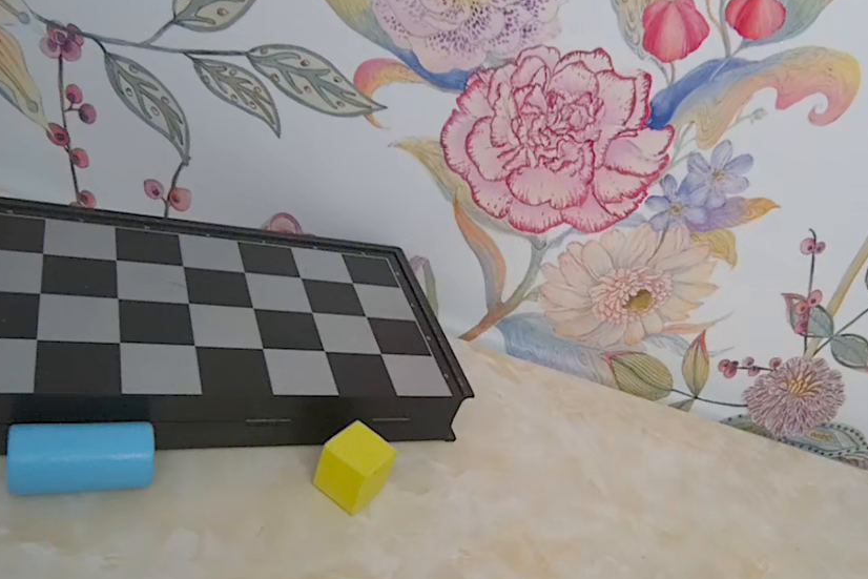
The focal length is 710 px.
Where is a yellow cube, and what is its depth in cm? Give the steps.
Position in the image: (356, 460)
Edge pixels: (330, 497), (378, 435)
Size in the image = √((378 − 330)² + (497 − 435)²) = 78 px
Actual size ≈ 4.0 cm
Distance from the camera = focal length × actual size / size in the image = 710 × 4.0 / 78 = 36.4 cm
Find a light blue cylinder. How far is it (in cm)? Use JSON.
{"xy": [62, 456], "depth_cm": 31.3}
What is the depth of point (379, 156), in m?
0.50
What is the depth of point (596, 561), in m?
0.42
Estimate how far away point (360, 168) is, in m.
0.50
